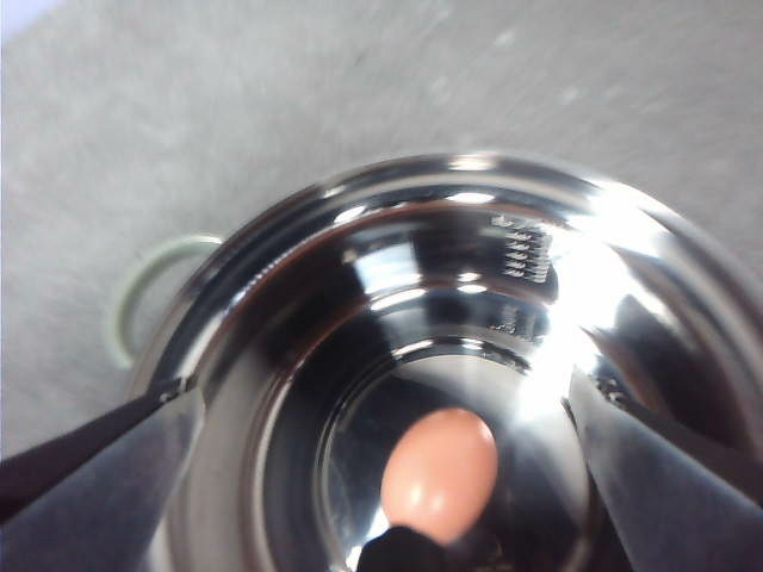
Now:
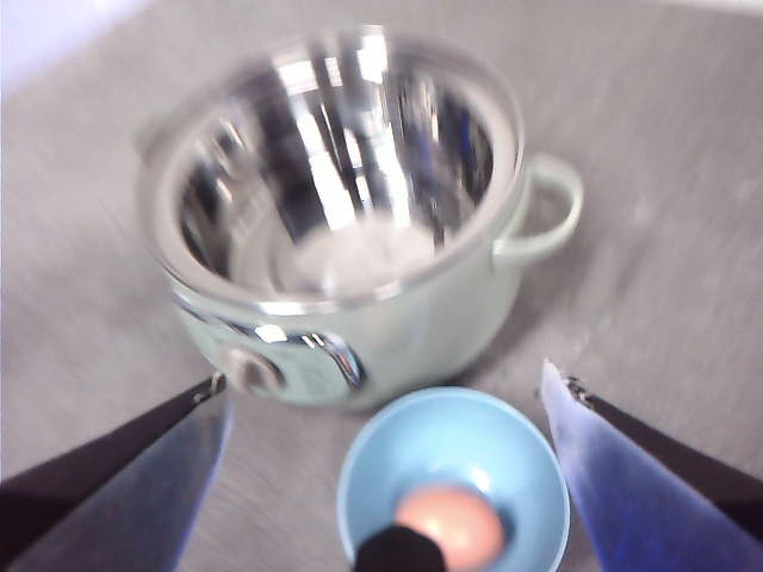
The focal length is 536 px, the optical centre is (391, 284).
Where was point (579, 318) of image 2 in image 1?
out of view
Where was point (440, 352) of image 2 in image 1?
out of view
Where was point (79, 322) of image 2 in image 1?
hidden
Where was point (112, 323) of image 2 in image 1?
hidden
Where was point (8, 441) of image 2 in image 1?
out of view
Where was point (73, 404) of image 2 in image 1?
out of view
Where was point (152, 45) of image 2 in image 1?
out of view
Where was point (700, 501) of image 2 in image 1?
on the gripper
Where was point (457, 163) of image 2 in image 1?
[642, 362]
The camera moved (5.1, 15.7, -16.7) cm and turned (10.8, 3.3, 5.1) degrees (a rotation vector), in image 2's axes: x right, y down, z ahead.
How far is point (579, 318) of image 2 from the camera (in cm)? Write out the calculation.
Match in image 1: out of view, so can't triangulate
Depth by eye ≈ 39.9 cm
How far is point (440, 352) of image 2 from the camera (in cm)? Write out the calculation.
Match in image 1: out of view, so can't triangulate
Depth by eye ≈ 32.1 cm
